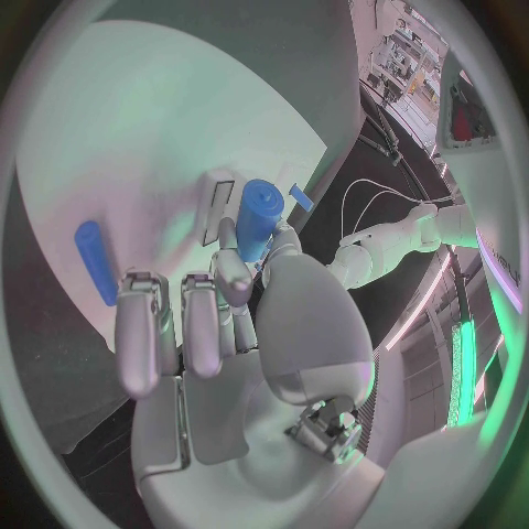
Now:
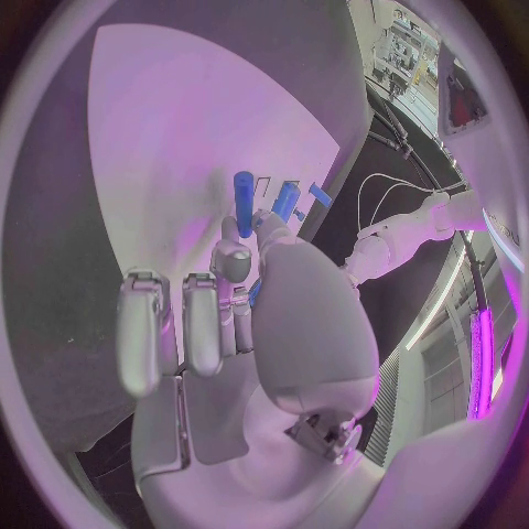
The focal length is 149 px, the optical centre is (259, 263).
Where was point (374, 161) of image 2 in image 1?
[361, 165]
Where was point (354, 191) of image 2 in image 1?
[338, 196]
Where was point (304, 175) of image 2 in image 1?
[287, 177]
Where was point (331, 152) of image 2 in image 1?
[317, 154]
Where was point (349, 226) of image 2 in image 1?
[331, 232]
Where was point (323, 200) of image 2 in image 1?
[305, 204]
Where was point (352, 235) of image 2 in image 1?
[333, 242]
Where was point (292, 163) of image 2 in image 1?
[270, 163]
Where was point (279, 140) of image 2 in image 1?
[252, 135]
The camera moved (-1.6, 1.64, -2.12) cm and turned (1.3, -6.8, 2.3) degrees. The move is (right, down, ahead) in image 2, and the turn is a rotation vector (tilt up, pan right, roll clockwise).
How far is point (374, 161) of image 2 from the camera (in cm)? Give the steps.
Same point in image 1: (361, 165)
Lens distortion: too large to triangulate
Depth by eye ≈ 50.6 cm
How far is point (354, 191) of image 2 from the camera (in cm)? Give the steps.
Same point in image 1: (338, 196)
Lens distortion: too large to triangulate
Depth by eye ≈ 60.3 cm
